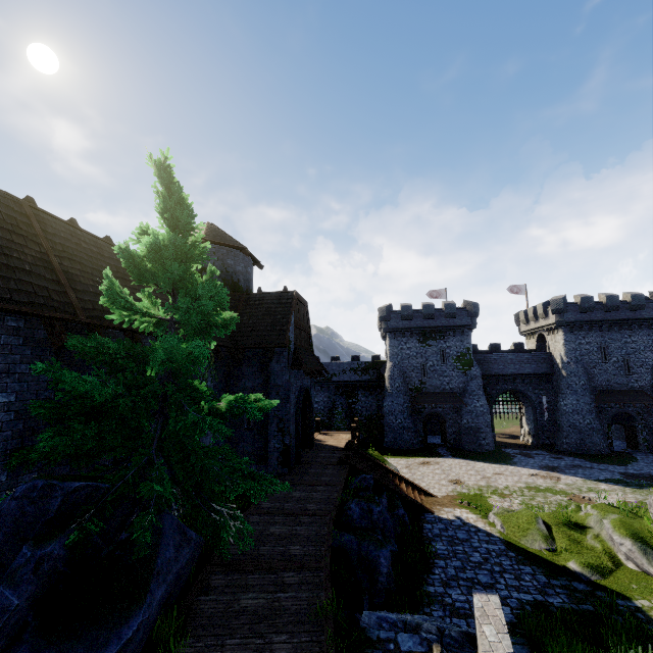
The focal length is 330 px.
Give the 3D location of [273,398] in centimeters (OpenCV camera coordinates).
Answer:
(-251, 343, 1558)

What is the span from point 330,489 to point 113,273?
10.8m

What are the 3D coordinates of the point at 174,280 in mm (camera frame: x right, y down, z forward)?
(-3194, -979, 6883)

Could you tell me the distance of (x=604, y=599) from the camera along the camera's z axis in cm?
908

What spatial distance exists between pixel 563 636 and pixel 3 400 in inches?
521

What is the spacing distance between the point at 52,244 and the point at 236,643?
965cm

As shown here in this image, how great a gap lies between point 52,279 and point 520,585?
51.0 ft

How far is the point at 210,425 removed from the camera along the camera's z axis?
18.5 feet

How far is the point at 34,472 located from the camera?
6.87 m

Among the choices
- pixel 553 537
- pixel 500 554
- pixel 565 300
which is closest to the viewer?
pixel 500 554

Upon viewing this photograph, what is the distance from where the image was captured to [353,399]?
4331cm

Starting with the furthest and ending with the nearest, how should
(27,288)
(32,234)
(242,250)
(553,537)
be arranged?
(242,250), (553,537), (32,234), (27,288)

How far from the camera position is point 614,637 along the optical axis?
7.71 m

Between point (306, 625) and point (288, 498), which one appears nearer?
point (306, 625)

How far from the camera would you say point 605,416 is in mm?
35938

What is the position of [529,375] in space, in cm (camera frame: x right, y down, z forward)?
(2499, 611, 4028)

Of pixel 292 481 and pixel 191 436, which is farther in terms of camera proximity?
pixel 292 481

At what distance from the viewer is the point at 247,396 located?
6551mm

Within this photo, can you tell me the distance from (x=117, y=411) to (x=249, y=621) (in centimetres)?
460

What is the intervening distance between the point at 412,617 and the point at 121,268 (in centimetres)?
1259

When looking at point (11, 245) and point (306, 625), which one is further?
point (11, 245)

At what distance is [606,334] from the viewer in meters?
37.0

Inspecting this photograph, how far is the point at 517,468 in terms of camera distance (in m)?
28.7
